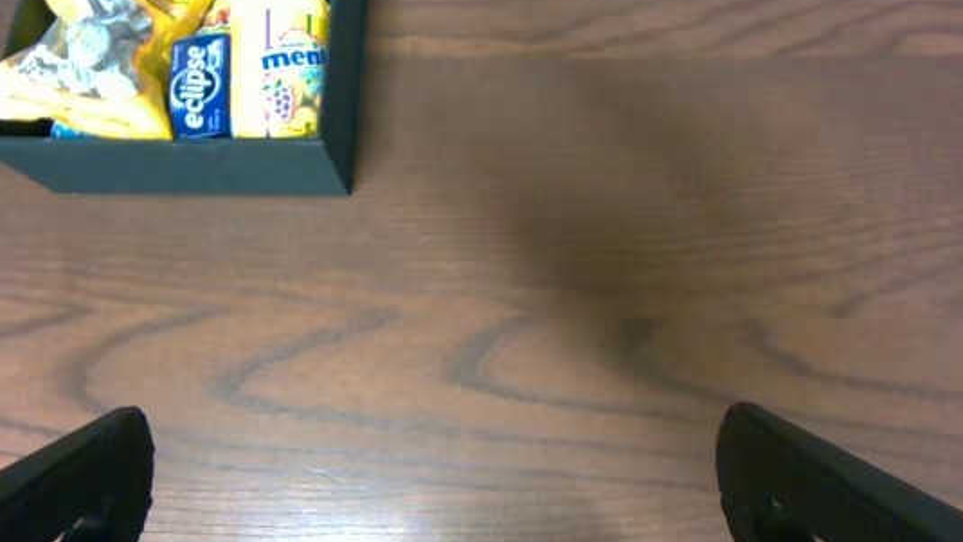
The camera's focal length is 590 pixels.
Input: Let me know the depth of the blue pack at 198,89. No need to be exact. Tell me briefly.
Output: Around 34 centimeters.
Input: How far are you from the box at 213,166? Measure from the fingertips. No need to be exact. Tell me briefly.
Output: 29 centimeters away.
Input: what in-plane offset gets the end effector aligned with the blue pack at 198,89 in the wrist cam view
No need to be exact. Answer in a sentence.
Output: Slide 14 centimeters to the left and 1 centimeter up.
